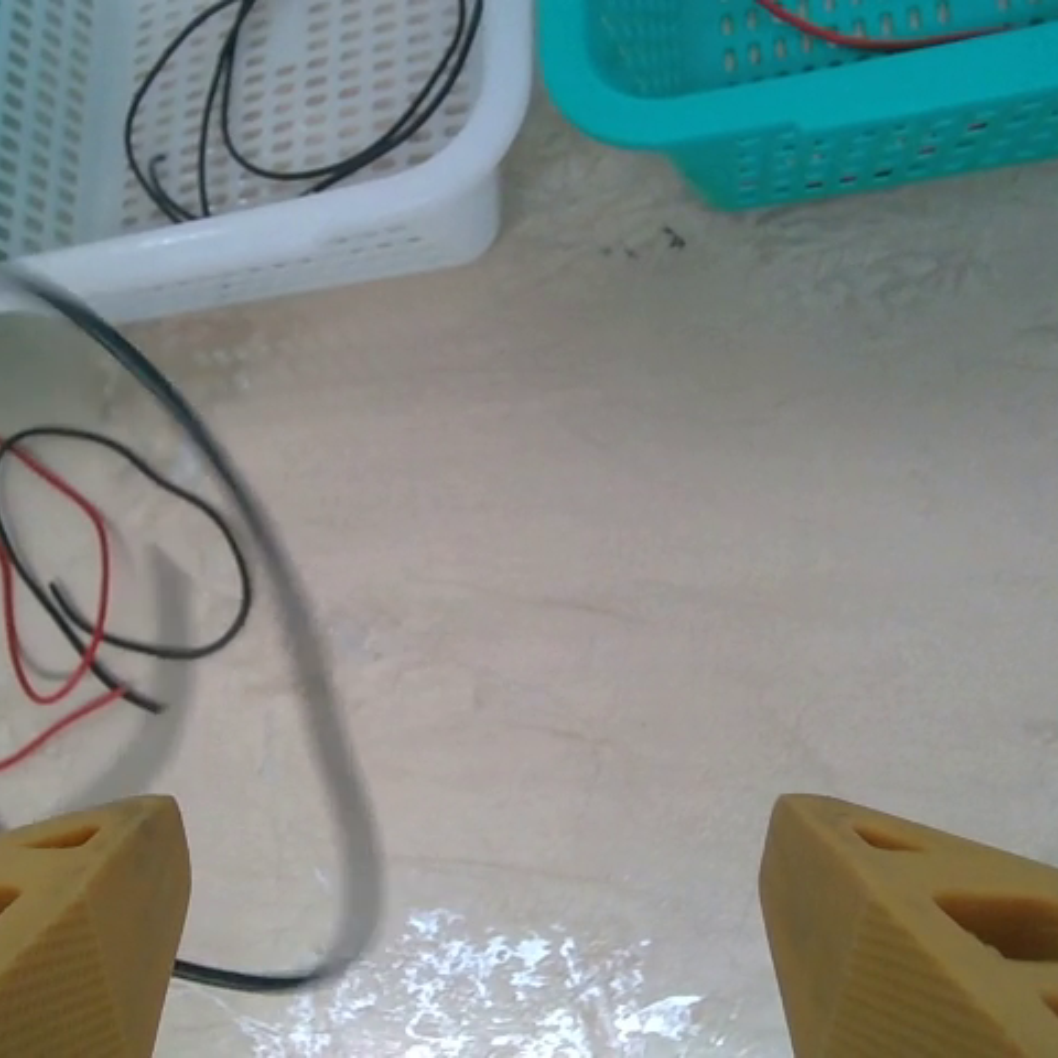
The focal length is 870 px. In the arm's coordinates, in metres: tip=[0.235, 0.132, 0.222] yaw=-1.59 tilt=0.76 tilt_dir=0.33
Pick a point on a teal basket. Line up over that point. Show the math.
Teal basket: at (770, 115)
Spot straight below the gripper: (671, 766)
Offset right in the picture: about 0.042 m
Offset up in the picture: about 0.157 m
Picture right, in the arm's axes = (cos(yaw), sin(yaw)) = (cos(-1.59), sin(-1.59)) = (-0.019, -1.000)
Picture up, in the arm's axes = (-sin(yaw), cos(yaw)) = (1.000, -0.019)
Move = offset right * picture right + offset up * picture up = 0.042 * (-0.019, -1.000) + 0.157 * (1.000, -0.019) = (0.156, -0.045) m
New position = tip + move = (0.235, 0.132) + (0.156, -0.045) = (0.391, 0.087) m
Length of the move = sqrt(0.156^2 + (-0.045)^2) = 0.162 m
Lined up already (within 0.02 m)? 0.162 >= 0.02, so no
